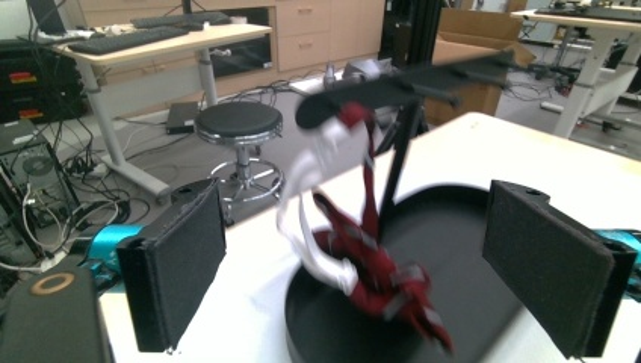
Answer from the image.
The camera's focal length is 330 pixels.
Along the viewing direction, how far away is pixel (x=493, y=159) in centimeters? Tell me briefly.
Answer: 51.2 centimetres from the camera.
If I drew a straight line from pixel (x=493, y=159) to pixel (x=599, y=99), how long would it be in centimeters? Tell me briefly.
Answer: It comes to 175.8 centimetres.
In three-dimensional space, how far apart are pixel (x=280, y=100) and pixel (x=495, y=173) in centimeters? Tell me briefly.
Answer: About 215.9 centimetres apart.
